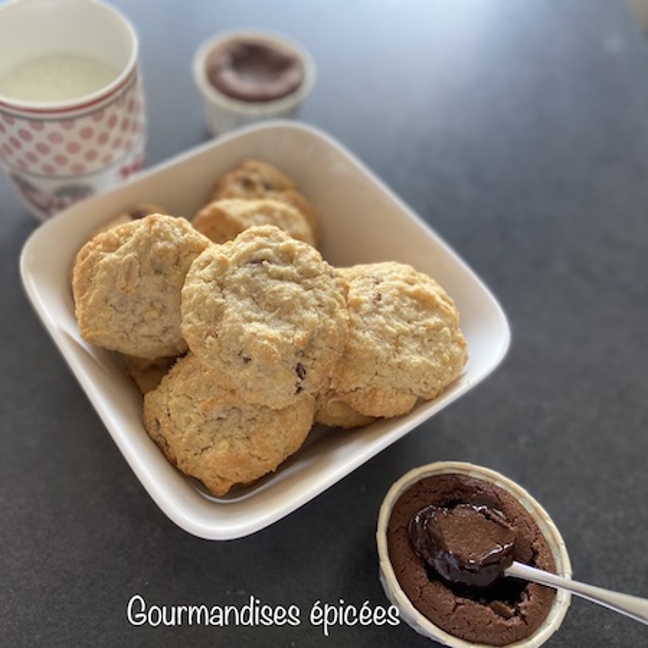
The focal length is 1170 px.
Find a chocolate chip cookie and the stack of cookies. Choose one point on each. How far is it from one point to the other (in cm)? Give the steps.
Chocolate chip cookie: at (221, 426), depth: about 48.7 cm
Stack of cookies: at (259, 327), depth: about 46.7 cm
Offset in the image plane: about 4.4 cm
Depth offset = 48.7 - 46.7 = 2.0 cm
Total distance = sqrt(offset in the image plane^2 + depth offset^2) = sqrt(4.4^2 + 2.0^2) = 4.8 cm
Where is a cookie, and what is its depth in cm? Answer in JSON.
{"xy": [265, 314], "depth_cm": 47.4}
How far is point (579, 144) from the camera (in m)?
0.700
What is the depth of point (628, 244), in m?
0.652
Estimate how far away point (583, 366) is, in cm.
60.2
